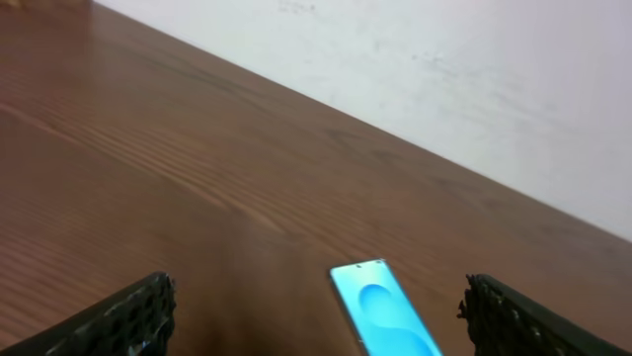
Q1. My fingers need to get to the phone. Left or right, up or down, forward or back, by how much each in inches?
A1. 2.5 inches to the right, 6.4 inches down, 4.6 inches forward

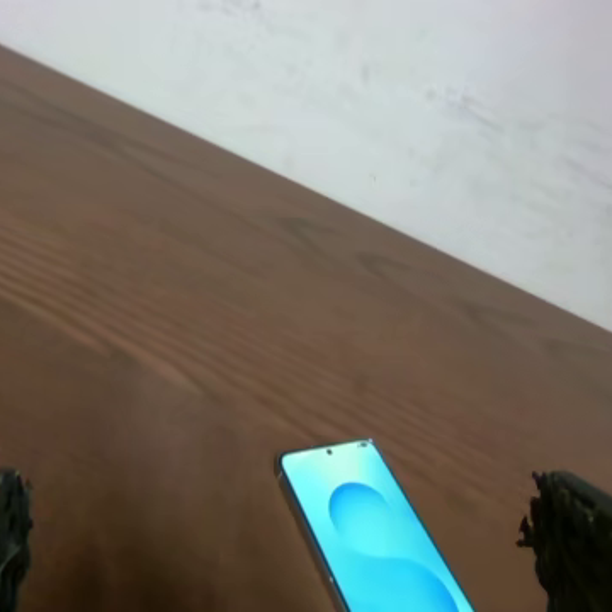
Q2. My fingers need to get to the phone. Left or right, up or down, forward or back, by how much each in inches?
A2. 2.0 inches to the right, 6.3 inches down, 4.8 inches forward

